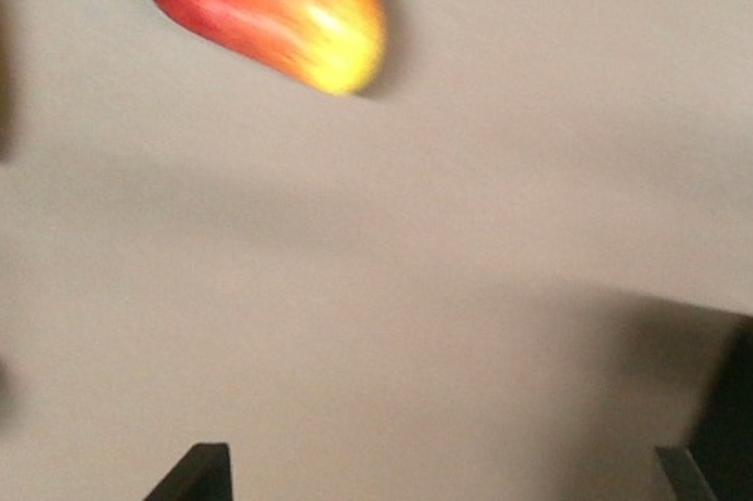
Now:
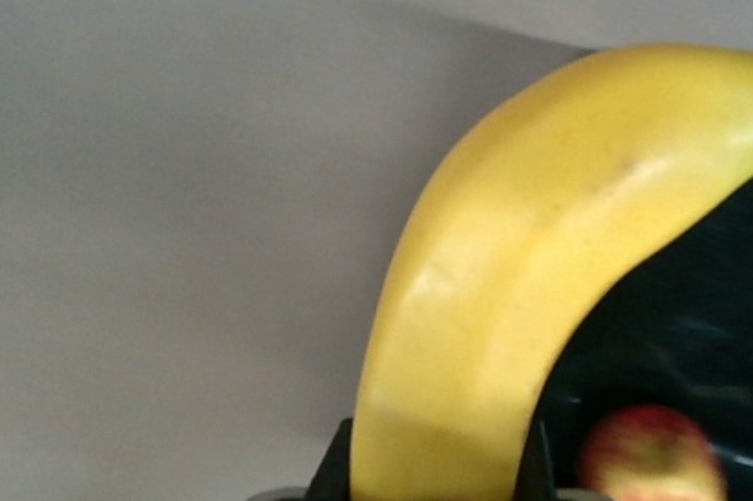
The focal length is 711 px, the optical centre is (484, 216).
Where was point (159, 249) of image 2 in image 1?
out of view
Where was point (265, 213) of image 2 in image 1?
[436, 469]
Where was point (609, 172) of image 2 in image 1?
out of view
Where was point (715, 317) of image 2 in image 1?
out of view
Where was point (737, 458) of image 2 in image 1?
out of view
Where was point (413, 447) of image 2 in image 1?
out of view
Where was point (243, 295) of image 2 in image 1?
out of view
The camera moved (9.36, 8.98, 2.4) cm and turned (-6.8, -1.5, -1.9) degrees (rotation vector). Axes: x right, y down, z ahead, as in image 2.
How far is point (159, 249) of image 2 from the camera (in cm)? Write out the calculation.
Match in image 1: out of view, so can't triangulate
Depth by eye ≈ 37.7 cm
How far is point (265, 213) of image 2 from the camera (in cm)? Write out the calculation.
Match in image 1: (436, 469)
Lens distortion: small
Without the rotation = (436, 469) rotated by (6.8, 1.5, 1.9) degrees = (449, 376)
Disparity in x = 449 - 265 = 184 px
Pixels from centre = 449 - 484 = -35 px
Depth = (focal length · move right - pixels from centre · move ahead) / disparity = (711 · 9.36 - (-35) · 2.4) / 184 = (6654.96 - (-84)) / 184 = 6738.96 / 184 = 36.6 cm
